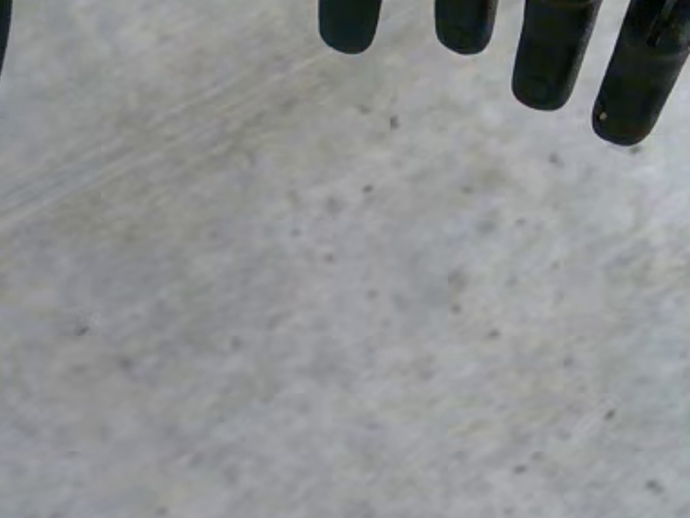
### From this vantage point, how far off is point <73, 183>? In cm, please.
51.5 cm

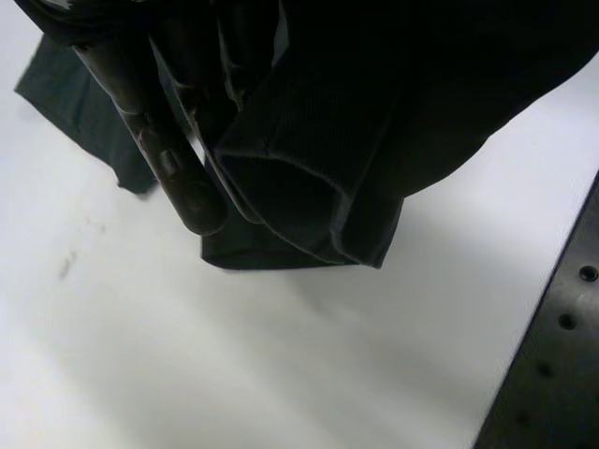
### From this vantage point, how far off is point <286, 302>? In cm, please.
31.0 cm

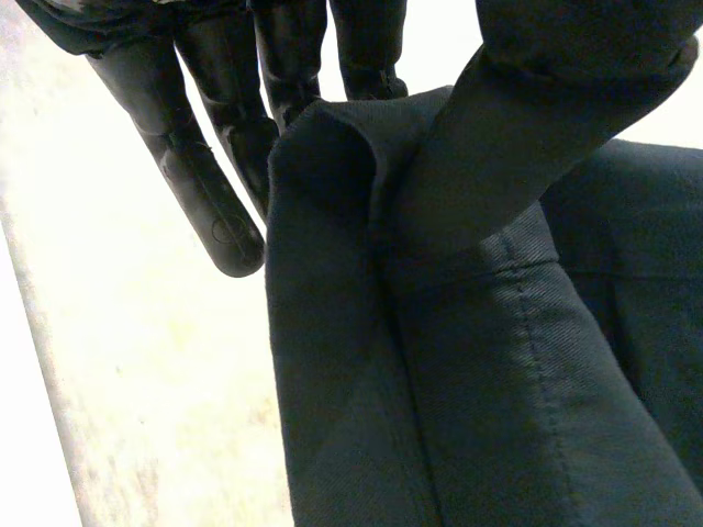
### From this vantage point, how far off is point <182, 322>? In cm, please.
74.2 cm

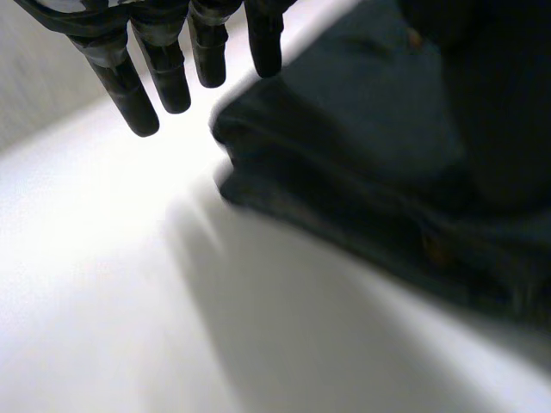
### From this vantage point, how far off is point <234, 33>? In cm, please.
61.9 cm

